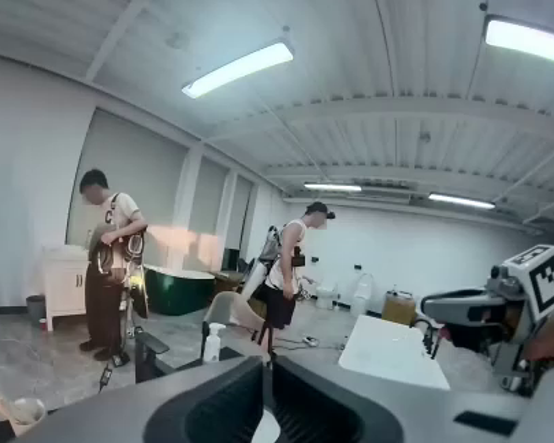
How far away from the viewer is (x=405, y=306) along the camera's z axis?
3520mm

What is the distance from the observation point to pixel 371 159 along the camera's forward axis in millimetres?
3387

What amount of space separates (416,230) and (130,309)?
5.469 metres

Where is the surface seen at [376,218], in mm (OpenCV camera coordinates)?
(2351, -124, 4678)

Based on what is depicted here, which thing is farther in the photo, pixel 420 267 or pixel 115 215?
pixel 420 267

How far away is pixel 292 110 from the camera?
2508 millimetres

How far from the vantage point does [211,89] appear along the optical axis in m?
1.846

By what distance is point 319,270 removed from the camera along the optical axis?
5109mm

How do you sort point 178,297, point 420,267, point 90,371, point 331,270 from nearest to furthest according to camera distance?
point 90,371 < point 178,297 < point 420,267 < point 331,270

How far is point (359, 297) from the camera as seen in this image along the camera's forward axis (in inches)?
160.51

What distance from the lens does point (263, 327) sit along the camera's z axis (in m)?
1.473

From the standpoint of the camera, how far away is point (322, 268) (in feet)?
16.676

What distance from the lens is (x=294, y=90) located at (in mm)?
2226

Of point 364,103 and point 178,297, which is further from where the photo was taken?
point 178,297

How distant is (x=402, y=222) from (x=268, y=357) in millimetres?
4386

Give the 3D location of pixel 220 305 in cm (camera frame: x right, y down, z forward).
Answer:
(-44.4, 66.1, 150.2)

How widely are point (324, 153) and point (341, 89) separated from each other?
5.139ft

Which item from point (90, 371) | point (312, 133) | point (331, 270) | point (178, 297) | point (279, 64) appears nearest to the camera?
point (90, 371)

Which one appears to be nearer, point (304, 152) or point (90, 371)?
point (90, 371)

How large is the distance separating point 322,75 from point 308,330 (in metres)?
3.336

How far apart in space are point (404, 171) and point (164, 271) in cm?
405.6

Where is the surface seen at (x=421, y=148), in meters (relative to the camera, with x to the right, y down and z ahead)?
(2.061, -1.101, 2.635)

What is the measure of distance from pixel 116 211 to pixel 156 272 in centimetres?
123.6
